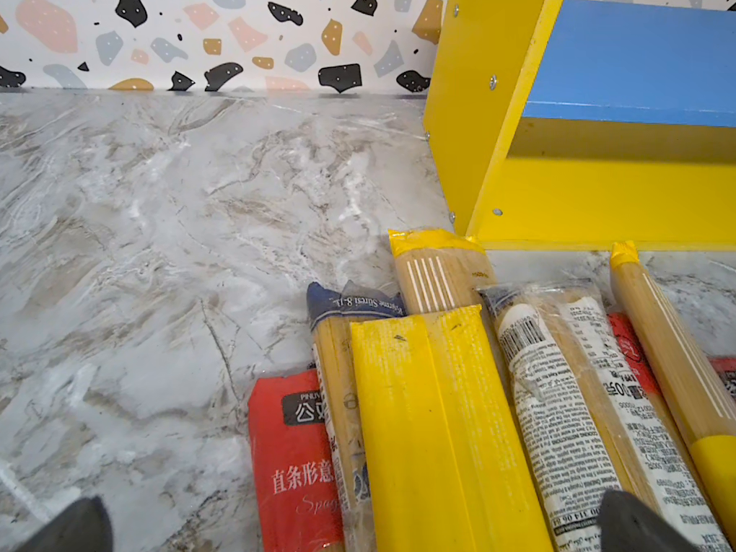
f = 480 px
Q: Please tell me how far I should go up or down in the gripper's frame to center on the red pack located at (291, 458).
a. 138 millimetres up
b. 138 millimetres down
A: b
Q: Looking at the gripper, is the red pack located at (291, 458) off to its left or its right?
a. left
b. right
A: a
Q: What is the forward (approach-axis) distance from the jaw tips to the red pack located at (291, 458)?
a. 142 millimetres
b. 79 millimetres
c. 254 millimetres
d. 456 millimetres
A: a
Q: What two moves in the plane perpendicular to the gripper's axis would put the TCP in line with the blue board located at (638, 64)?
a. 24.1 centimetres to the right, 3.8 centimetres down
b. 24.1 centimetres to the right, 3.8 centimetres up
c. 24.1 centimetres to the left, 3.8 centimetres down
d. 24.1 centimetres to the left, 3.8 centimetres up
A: b
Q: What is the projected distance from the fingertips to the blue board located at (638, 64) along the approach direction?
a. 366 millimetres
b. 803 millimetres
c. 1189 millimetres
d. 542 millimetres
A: a
